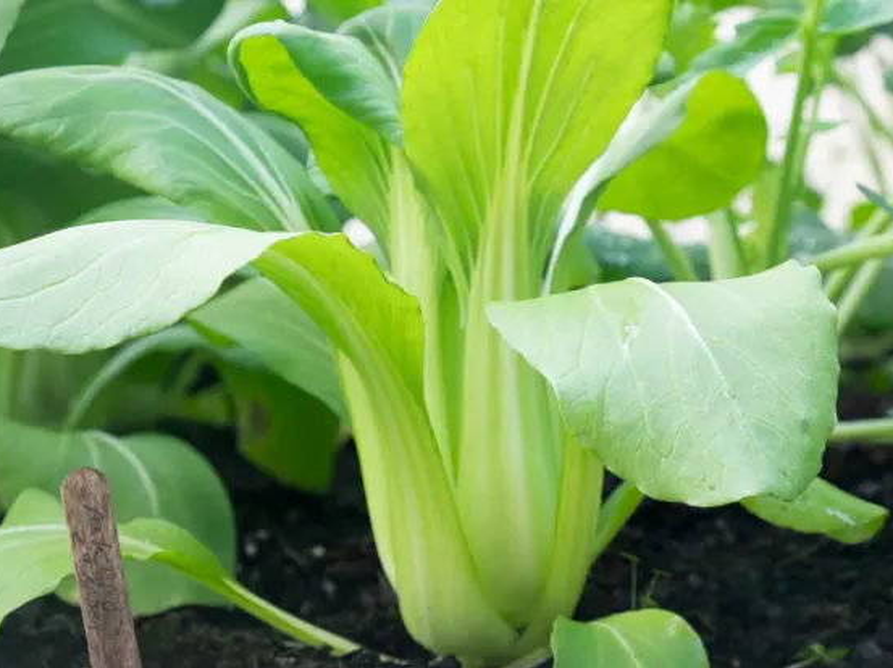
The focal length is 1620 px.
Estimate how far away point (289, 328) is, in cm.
56.8
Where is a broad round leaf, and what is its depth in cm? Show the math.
Pixel: (691, 378)
Opposite edges: (494, 326), (834, 407)
Span in pixels = √((834 − 494)² + (407 − 326)²) = 350 px
Actual span ≈ 8.6 cm
Distance from the camera = focal length × actual span / span in pixels = 1620 × 8.6 / 350 = 39.8 cm
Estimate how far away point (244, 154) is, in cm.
52.1
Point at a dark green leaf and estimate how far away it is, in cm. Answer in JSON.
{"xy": [157, 141], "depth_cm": 49.9}
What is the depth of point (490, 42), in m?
0.442
